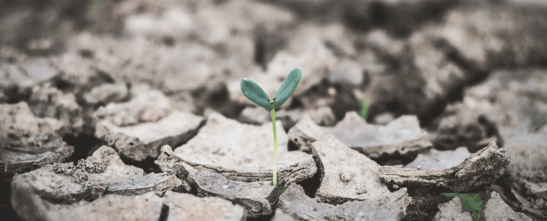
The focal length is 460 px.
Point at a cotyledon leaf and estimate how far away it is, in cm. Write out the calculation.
Pixel: (288, 87)
Edges: (274, 108), (299, 68)
Size in the image = √((299 - 274)² + (108 - 68)²) = 47 px
Physical size ≈ 2.0 cm
Distance = focal length × physical size / size in the image = 460 × 2.0 / 47 = 19.6 cm
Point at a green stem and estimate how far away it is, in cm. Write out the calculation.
Pixel: (274, 148)
Edges: (273, 108), (275, 185)
Size in the image = √((275 - 273)² + (185 - 108)²) = 77 px
Physical size ≈ 3.3 cm
Distance = focal length × physical size / size in the image = 460 × 3.3 / 77 = 19.7 cm
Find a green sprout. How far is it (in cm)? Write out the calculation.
Pixel: (273, 102)
Edges: (274, 184), (293, 70)
Size in the image = √((293 - 274)² + (184 - 70)²) = 116 px
Physical size ≈ 4.9 cm
Distance = focal length × physical size / size in the image = 460 × 4.9 / 116 = 19.4 cm
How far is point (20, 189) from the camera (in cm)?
17.2
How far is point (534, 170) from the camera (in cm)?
22.3
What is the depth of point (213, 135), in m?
0.233
